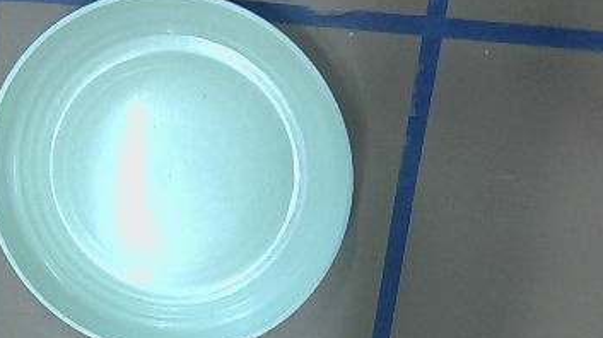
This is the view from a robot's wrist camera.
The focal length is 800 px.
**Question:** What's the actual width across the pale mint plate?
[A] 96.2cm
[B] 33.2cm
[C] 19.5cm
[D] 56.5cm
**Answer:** [C]

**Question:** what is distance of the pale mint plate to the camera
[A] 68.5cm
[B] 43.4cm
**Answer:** [B]

